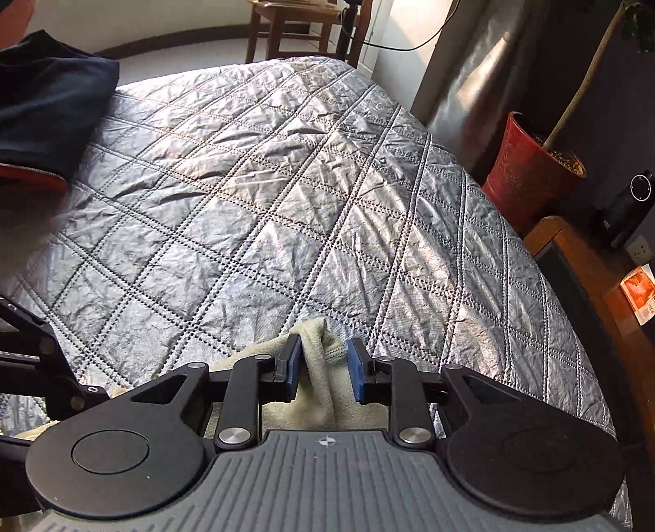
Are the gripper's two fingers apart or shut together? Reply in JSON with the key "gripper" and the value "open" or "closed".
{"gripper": "open"}
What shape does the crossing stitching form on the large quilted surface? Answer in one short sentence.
The stitching forms diamond shapes.
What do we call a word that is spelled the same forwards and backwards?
A palindrome
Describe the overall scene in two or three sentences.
A shiny silver quilted cover fills most of the view, with a black and grey gripper in the foreground and a pale cloth between its fingers. A wooden chair stands in the background, and a potted plant is on the right beside a brown wooden surface holding a black cylindrical object. Dark fabric with a reddish edge is at the upper left.
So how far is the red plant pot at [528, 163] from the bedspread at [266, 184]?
About 608 millimeters
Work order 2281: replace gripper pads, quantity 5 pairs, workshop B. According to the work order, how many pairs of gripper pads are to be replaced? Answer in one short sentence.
The work order calls for 5 pairs of gripper pads.
